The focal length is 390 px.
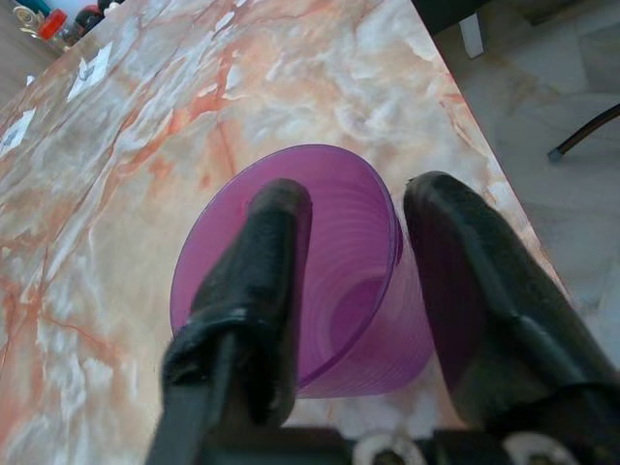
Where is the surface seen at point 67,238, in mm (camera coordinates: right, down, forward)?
(-236, 12, 385)

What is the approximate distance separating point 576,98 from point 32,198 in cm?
112.7

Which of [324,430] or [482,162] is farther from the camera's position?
[482,162]

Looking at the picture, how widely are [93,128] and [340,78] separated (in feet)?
1.231

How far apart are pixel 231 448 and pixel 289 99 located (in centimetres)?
27.8

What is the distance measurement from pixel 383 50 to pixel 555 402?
0.256 metres

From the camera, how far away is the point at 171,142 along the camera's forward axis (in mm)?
363

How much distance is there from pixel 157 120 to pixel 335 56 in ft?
0.694

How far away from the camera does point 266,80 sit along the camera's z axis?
327 millimetres

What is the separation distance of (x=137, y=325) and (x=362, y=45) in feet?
0.838

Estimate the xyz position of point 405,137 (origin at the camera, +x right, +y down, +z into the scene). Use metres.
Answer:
(0.058, -0.051, 0.219)

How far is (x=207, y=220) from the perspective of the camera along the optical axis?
138 mm

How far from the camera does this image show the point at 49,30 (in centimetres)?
113.6

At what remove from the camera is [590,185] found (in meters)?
0.832

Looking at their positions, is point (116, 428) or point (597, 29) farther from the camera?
point (597, 29)

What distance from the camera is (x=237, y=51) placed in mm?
384

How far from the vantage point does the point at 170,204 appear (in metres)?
0.313

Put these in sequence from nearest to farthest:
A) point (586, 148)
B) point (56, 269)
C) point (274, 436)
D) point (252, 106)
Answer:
point (274, 436)
point (252, 106)
point (56, 269)
point (586, 148)

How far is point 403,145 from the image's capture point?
0.217m

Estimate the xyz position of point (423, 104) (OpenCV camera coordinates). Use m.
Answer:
(0.070, -0.071, 0.223)

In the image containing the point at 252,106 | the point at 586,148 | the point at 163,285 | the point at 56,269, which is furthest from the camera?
the point at 586,148

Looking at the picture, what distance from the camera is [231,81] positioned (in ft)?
1.181

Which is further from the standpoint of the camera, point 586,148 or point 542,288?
point 586,148
